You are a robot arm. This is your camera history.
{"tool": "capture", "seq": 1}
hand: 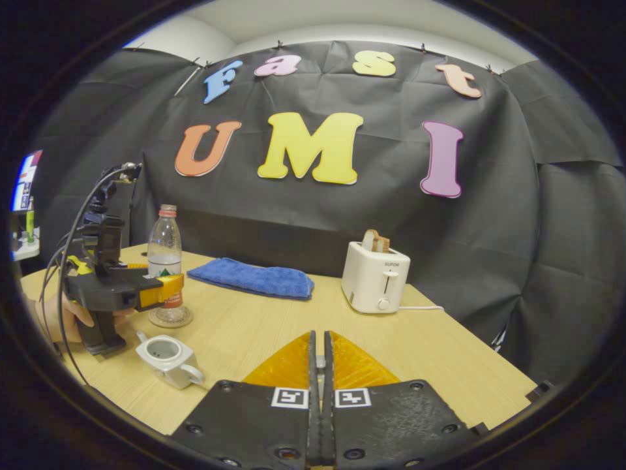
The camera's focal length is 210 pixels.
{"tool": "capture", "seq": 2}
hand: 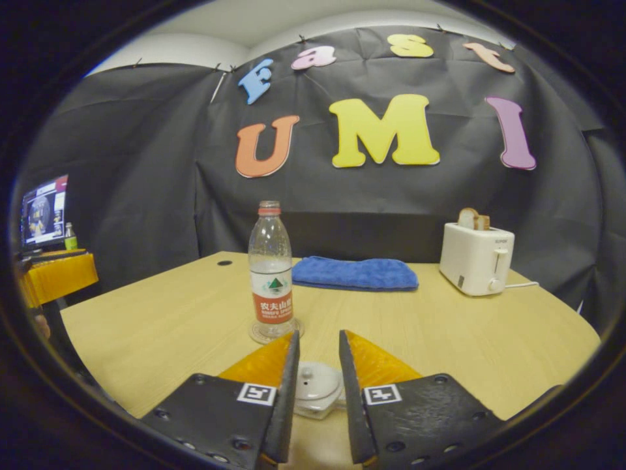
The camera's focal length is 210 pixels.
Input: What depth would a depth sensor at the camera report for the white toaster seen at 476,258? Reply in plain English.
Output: 33.2 cm or so.
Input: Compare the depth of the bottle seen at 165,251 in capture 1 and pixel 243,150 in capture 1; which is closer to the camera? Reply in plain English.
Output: Going with the bottle seen at 165,251 in capture 1.
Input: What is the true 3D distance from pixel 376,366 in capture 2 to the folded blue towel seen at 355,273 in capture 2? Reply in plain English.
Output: They're about 43.8 cm apart.
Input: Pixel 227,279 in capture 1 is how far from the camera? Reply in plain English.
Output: That's 52.0 cm.
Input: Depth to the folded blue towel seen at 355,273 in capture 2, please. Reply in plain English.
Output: Estimated at 51.3 cm.
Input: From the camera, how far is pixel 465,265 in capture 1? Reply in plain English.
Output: It's about 54.3 cm away.
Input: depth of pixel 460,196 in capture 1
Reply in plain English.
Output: The camera is 53.9 cm from pixel 460,196 in capture 1.
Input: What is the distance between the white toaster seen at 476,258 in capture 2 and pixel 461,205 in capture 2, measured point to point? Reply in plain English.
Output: Estimated: 25.1 cm.
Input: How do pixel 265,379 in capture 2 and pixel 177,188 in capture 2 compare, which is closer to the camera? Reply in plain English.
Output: Pixel 265,379 in capture 2, I think.
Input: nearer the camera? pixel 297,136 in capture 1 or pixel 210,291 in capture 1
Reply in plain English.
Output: pixel 210,291 in capture 1
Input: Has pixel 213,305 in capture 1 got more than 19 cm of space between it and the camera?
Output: Yes
